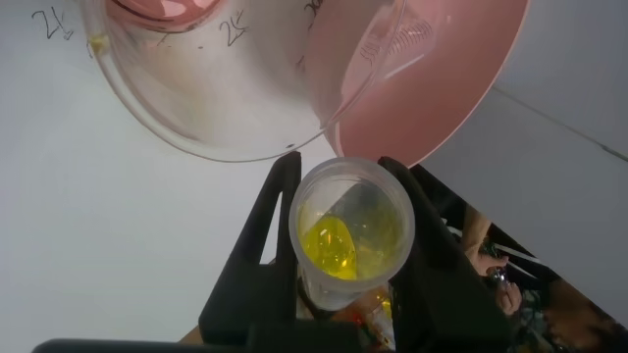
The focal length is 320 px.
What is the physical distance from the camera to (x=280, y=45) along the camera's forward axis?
0.196 metres

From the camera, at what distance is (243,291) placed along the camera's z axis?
7.0cm

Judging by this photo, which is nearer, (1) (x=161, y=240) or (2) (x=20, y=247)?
(2) (x=20, y=247)

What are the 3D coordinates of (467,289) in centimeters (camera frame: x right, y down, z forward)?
(3.5, 2.5, 7.1)

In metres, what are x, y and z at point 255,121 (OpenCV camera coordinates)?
(-0.039, -0.041, 0.224)

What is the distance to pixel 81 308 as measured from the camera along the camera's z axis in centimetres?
24.4

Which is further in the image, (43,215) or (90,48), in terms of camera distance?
(43,215)

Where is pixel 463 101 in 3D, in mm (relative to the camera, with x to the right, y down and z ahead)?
(115, -59, 239)

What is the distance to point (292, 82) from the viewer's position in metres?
0.221

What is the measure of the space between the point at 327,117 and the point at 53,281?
0.214 metres

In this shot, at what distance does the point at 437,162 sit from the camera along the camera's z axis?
2.190 ft

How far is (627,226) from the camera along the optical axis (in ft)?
1.149

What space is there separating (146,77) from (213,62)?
0.036 m

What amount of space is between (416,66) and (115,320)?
331 millimetres

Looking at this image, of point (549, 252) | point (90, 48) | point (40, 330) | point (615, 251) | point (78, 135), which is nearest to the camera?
point (90, 48)

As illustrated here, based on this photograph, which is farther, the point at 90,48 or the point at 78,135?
the point at 78,135

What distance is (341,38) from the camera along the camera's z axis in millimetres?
149

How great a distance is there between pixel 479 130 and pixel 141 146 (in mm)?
439

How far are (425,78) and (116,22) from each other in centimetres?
20.5

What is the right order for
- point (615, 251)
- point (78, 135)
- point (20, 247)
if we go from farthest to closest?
point (615, 251)
point (20, 247)
point (78, 135)

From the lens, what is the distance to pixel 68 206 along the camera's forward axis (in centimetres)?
18.5

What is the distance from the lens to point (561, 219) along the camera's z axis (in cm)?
44.3

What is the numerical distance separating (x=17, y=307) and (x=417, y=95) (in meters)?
0.319
